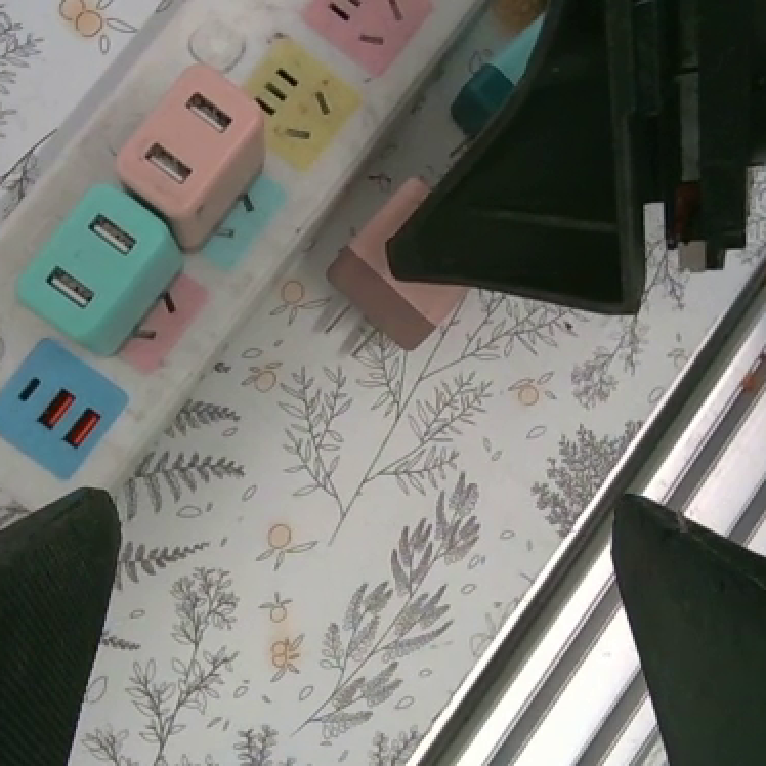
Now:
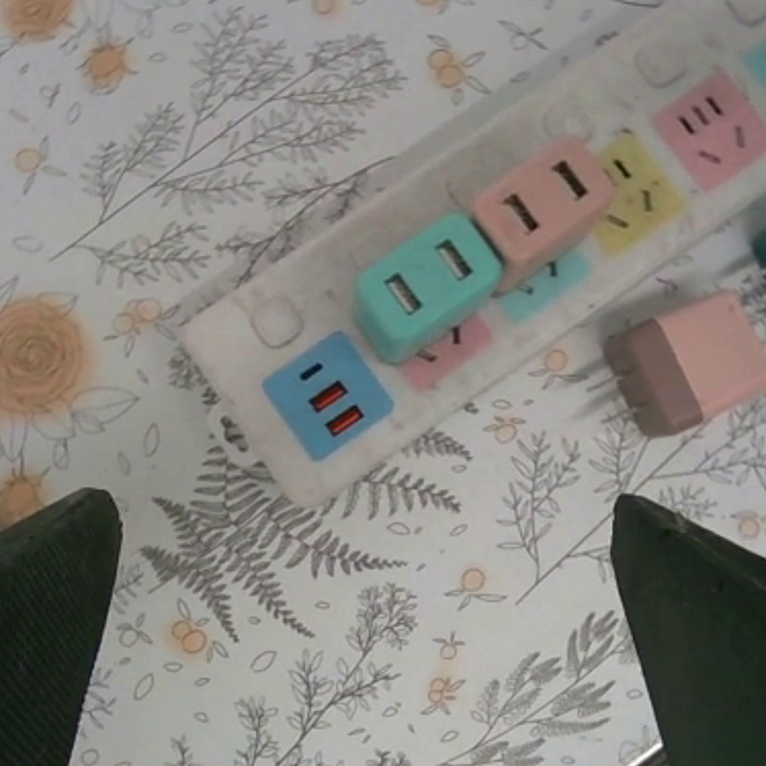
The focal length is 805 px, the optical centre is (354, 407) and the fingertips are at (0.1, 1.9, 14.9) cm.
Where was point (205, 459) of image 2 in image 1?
out of view
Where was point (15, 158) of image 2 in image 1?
out of view
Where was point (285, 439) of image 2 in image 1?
[26, 468]
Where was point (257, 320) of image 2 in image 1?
out of view
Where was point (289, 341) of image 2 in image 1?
out of view
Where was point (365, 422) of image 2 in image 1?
[104, 423]
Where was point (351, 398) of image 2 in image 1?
[81, 402]
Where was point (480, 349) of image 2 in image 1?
[199, 310]
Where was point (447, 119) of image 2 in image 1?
[101, 72]
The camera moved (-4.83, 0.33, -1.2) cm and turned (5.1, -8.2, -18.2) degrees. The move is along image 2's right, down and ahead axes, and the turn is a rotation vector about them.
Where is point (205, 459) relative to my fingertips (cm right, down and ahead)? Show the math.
Same point in image 1: out of view, so can't triangulate
Depth by eye ≈ 30.4 cm
Right of the camera = (x − centre x) × depth / focal length = (205 − 354) × 30.4 / 805 = -5.6 cm
Down from the camera = (y − centre y) × depth / focal length = (459 − 407) × 30.4 / 805 = 2.0 cm
Offset = (right, down, depth) − fingertips = (-5.6, 2.0, 30.4) − (0.1, 1.9, 14.9) = (-5.7, 0.1, 15.5) cm
If I closed now, would that point be between the fingertips? no
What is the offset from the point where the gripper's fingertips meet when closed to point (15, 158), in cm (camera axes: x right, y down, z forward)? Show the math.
Same point in image 1: out of view, so can't triangulate
Depth by eye ≈ 31.4 cm
Right of the camera ≈ -13.4 cm
Down from the camera ≈ -9.8 cm
Offset = (right, down, depth) − fingertips = (-13.4, -9.8, 31.4) − (0.1, 1.9, 14.9) = (-13.5, -11.7, 16.5) cm
If I closed now, would that point be between the fingertips? no
